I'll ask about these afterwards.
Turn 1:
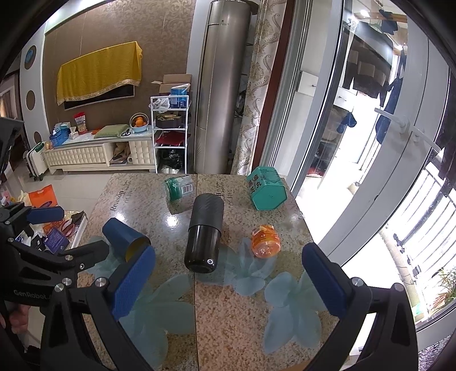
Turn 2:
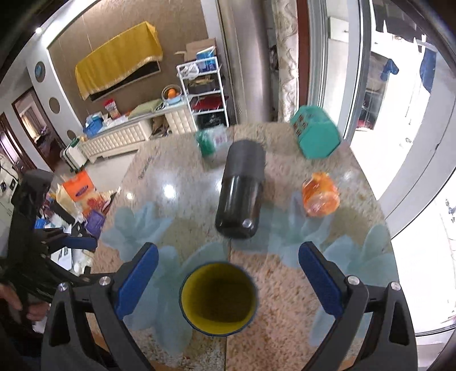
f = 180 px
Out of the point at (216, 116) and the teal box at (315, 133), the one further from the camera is the point at (216, 116).
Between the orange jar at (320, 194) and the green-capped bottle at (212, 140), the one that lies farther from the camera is the green-capped bottle.
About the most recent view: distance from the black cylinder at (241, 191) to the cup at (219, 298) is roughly 0.17 m
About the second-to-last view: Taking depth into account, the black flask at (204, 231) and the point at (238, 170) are 1.31 m apart.
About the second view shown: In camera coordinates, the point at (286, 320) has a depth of 0.20 m.
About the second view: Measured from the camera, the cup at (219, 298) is 0.23 m away.
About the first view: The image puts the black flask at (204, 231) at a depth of 0.35 m.
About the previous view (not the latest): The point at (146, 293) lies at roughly 0.29 m from the camera.
